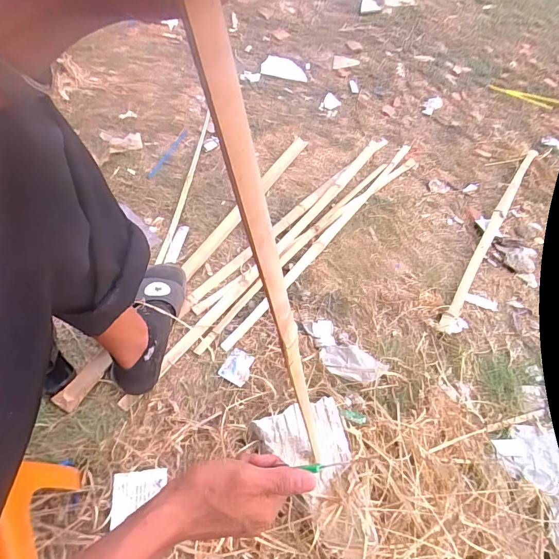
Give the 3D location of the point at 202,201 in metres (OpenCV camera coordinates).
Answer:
(-0.192, -0.193, 0.941)

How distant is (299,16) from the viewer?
1.527 meters

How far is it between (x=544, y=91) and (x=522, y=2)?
725 millimetres

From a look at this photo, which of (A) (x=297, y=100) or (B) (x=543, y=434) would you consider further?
(A) (x=297, y=100)

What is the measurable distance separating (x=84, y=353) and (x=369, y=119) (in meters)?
1.050

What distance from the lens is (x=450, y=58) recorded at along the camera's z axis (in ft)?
4.561

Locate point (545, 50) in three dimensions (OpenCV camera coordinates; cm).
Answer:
(105.5, -91.0, 150.6)

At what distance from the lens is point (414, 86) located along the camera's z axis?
1.324m

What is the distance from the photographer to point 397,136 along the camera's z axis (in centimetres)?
117.8

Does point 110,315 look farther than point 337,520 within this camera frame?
No

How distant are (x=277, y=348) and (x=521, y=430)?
0.452 meters

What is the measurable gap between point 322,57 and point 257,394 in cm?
126.5

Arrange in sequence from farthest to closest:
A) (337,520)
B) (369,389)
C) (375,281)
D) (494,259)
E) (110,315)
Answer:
1. (494,259)
2. (375,281)
3. (369,389)
4. (337,520)
5. (110,315)

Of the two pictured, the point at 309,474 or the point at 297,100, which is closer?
the point at 309,474

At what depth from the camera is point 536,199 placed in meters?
1.053

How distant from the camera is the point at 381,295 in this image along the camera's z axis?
808mm

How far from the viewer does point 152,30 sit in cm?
152.0

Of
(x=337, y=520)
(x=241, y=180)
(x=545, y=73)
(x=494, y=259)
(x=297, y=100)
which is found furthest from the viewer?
(x=545, y=73)

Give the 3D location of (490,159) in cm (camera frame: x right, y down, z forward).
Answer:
(62.7, -35.8, 112.9)

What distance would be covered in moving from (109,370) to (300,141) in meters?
0.799

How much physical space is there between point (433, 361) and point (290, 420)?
0.316 m

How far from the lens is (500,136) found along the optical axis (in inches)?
47.04

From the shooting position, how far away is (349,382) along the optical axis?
25.84 inches
